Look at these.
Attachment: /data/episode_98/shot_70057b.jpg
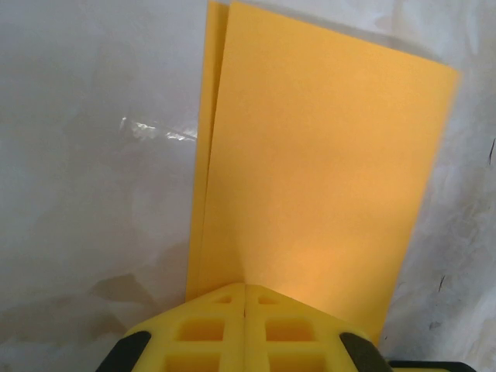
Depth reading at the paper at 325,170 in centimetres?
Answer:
About 9.5 cm
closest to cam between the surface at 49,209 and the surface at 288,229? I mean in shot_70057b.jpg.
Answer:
The surface at 49,209
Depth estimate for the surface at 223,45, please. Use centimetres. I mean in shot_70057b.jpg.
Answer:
About 7.1 cm
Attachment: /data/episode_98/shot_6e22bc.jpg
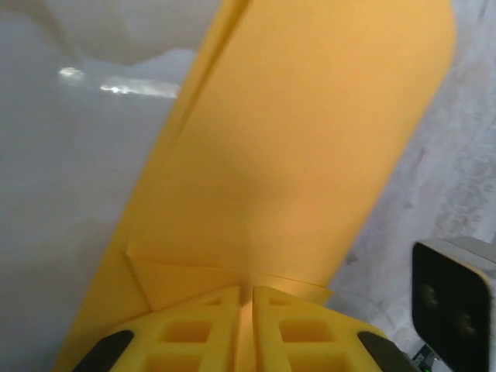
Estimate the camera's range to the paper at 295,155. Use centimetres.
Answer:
About 8.8 cm
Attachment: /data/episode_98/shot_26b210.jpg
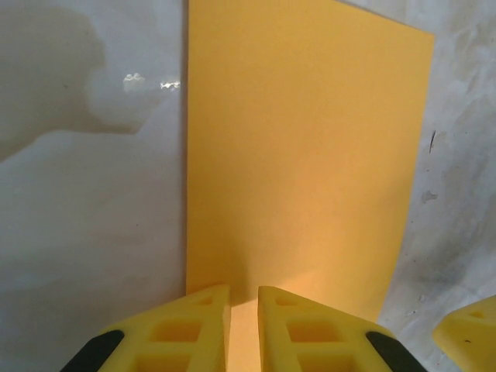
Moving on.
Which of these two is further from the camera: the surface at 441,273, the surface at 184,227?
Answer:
The surface at 441,273
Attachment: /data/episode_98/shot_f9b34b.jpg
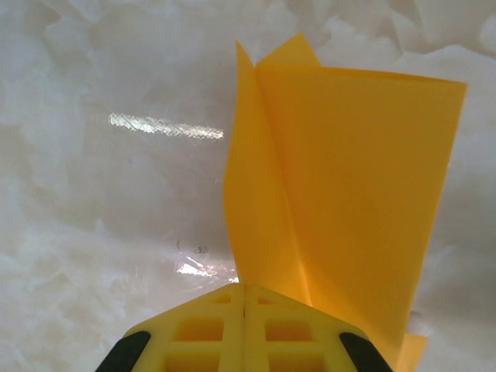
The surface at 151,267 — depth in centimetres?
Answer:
About 13.3 cm
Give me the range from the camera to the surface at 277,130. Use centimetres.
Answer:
About 12.0 cm
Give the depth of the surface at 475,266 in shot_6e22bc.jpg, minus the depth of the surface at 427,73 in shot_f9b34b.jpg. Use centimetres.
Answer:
-2.2 cm
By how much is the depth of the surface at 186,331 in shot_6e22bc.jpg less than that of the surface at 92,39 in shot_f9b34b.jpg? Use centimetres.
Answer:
4.5 cm
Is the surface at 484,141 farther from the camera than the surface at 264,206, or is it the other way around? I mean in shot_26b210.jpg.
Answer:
The surface at 484,141
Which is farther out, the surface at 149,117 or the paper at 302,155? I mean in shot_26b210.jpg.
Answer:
The paper at 302,155
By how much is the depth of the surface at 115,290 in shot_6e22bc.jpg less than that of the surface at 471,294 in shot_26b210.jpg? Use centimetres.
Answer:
15.7 cm
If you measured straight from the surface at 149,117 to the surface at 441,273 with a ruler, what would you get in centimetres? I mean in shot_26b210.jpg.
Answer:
About 19.2 cm
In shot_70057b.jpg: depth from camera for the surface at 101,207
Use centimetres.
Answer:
About 6.7 cm
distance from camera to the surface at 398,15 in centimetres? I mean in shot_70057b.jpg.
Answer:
About 9.7 cm
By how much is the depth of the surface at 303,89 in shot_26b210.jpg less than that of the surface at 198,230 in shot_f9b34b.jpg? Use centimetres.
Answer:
4.0 cm
